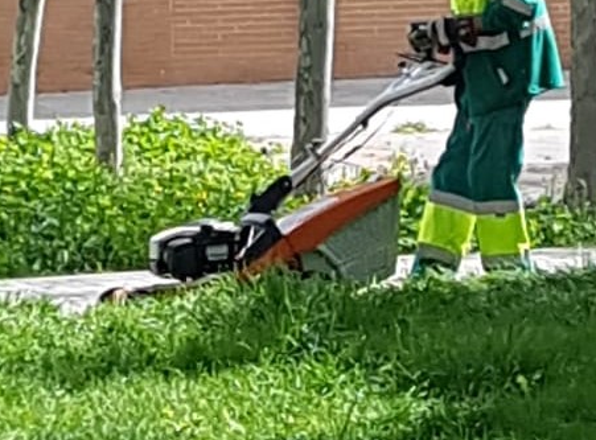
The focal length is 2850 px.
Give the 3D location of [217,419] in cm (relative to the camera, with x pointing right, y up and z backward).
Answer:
(-23, -57, -824)

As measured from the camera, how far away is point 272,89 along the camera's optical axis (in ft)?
82.6

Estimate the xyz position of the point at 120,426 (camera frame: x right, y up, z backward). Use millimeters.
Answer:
(-505, -588, -8162)

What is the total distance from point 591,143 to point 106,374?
19.7 ft

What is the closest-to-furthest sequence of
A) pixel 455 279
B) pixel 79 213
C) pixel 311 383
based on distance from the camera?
pixel 311 383 → pixel 455 279 → pixel 79 213

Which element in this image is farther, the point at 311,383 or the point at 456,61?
the point at 456,61

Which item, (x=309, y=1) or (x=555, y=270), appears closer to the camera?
(x=555, y=270)

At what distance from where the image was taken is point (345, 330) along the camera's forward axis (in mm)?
9575

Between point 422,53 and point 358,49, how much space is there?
47.8ft

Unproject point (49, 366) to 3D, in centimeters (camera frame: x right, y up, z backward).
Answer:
(-81, -48, -932)

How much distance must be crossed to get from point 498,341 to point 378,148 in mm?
10403

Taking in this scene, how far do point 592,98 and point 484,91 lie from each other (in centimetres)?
365

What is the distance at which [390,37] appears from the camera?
84.9ft

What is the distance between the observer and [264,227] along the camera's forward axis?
423 inches

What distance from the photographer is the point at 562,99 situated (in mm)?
23948

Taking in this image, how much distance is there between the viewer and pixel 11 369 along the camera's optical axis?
368 inches

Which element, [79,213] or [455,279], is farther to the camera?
[79,213]

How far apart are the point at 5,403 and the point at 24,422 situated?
349 millimetres

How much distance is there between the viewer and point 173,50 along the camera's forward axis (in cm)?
2555

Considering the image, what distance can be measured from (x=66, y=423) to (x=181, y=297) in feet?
7.28

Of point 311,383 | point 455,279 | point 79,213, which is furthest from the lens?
point 79,213

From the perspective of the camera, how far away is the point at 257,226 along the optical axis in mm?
10751

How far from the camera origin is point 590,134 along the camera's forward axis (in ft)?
48.6
